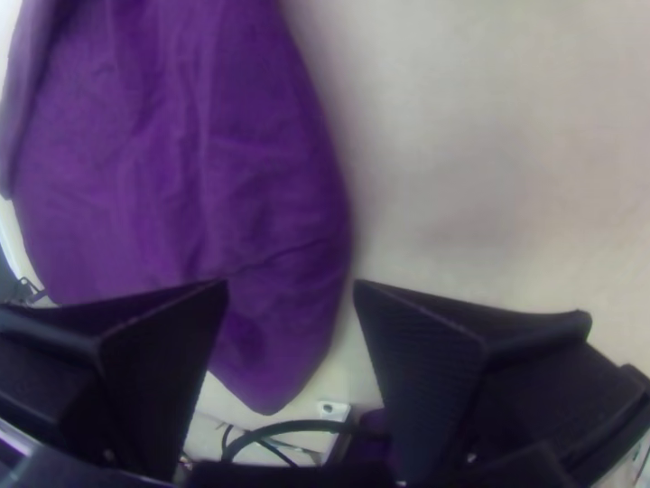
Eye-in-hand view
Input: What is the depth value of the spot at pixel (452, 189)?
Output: 0.113 meters.
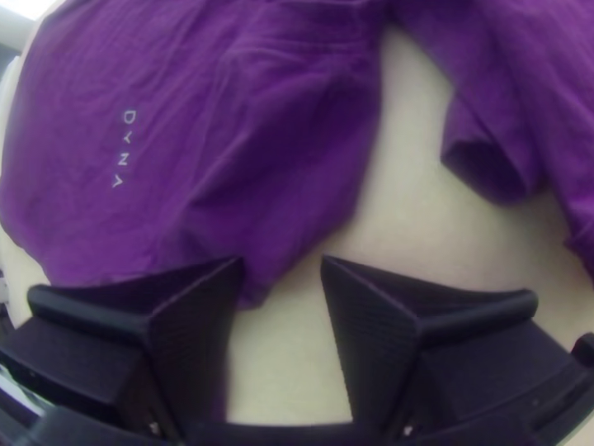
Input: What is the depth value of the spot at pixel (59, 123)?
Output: 0.212 meters.
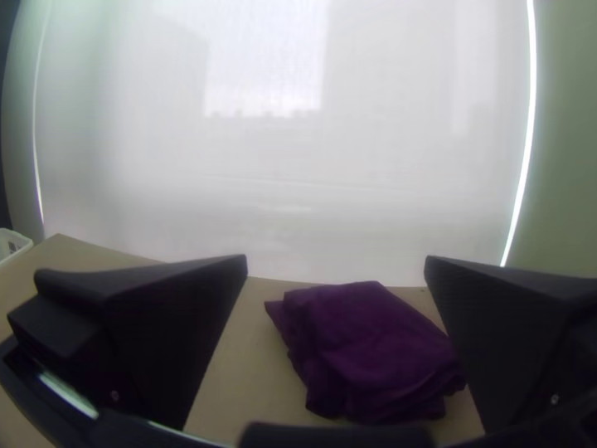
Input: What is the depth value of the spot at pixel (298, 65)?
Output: 0.610 meters.
